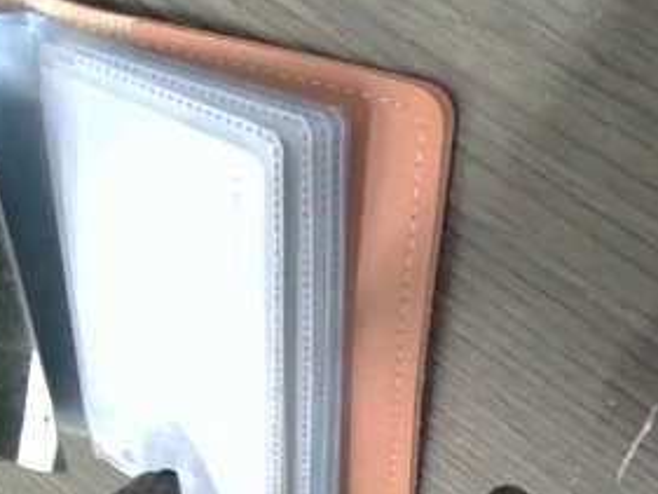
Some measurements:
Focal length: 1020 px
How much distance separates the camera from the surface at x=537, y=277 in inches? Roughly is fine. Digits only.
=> 6
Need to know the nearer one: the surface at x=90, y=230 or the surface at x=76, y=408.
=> surface at x=90, y=230
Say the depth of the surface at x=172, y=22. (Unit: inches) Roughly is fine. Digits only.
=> 7
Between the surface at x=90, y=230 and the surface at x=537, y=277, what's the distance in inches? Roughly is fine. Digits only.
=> 3
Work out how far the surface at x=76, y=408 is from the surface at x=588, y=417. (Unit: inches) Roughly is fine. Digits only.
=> 5
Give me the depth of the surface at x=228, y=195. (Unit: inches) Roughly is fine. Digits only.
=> 6
